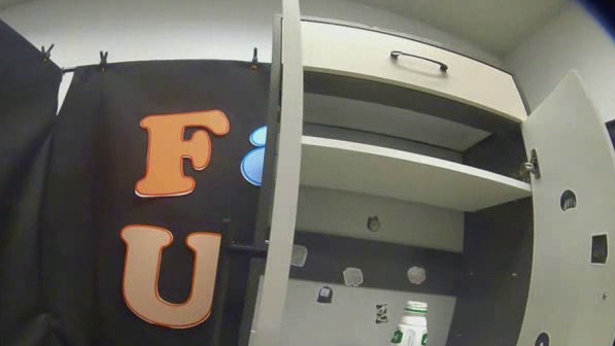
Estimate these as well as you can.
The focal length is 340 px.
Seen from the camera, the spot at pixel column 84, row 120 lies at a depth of 96.1 cm.
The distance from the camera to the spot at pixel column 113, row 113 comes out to 99.3 cm.
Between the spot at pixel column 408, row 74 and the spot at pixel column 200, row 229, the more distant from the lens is the spot at pixel column 200, row 229.
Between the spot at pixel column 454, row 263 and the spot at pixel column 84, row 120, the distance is 125.2 cm.
